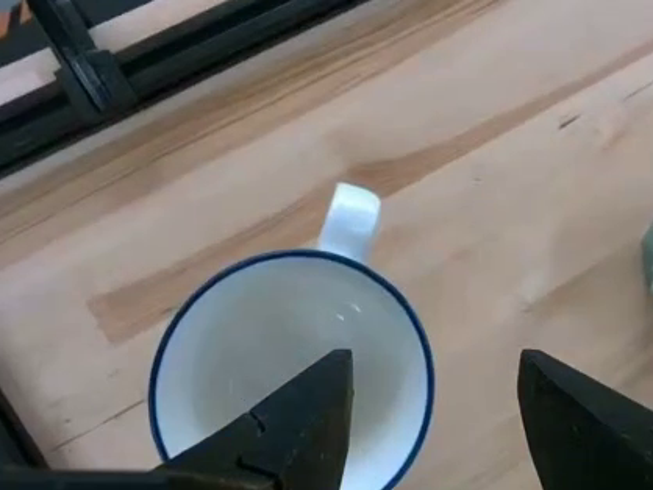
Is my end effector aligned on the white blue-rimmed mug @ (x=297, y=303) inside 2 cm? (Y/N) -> N
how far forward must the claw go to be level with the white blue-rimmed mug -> 4.4 cm
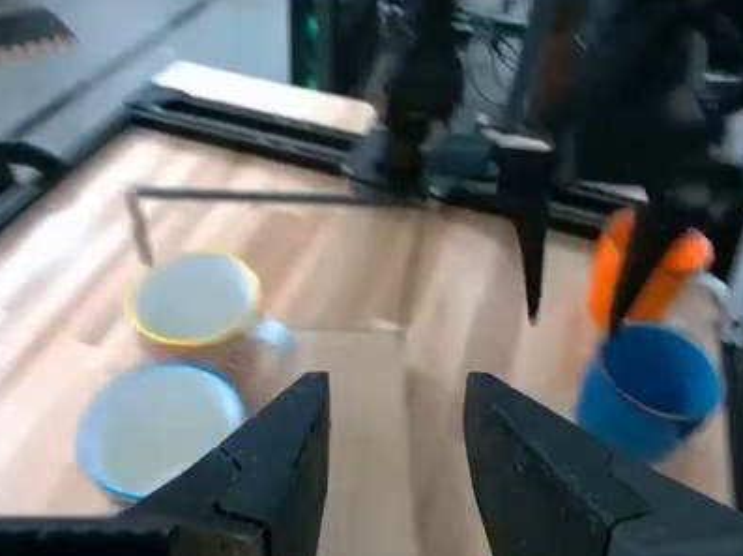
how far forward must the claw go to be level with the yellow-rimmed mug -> 25.5 cm
